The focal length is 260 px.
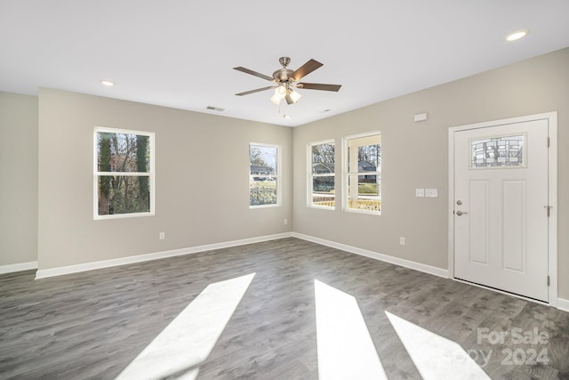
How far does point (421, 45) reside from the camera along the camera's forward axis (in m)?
2.63

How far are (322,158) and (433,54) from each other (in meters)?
3.21

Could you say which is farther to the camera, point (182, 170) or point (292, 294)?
point (182, 170)

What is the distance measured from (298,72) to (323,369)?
2.51m

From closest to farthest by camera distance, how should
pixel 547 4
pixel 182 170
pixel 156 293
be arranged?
1. pixel 547 4
2. pixel 156 293
3. pixel 182 170

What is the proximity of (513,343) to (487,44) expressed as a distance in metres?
2.82

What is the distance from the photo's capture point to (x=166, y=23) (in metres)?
2.27

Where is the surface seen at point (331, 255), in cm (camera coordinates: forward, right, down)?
(480, 87, 123)

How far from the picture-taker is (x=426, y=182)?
389 cm

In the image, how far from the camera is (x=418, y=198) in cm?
399

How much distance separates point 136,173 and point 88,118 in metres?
1.08

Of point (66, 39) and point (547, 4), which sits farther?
point (66, 39)

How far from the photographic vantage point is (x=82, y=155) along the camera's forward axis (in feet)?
13.2

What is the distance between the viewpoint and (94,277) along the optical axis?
3738 millimetres

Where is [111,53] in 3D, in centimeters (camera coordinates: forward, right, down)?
(279, -188, -148)

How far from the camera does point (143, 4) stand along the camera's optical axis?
202cm

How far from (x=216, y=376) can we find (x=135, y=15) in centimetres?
291

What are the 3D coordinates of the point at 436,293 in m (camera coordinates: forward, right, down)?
(3.15, 1.87, 1.27)

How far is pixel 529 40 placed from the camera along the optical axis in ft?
8.29

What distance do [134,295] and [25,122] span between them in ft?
11.4

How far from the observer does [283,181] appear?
636 centimetres

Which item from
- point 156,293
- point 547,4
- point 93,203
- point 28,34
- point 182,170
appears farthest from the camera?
point 182,170

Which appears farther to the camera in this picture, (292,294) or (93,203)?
(93,203)
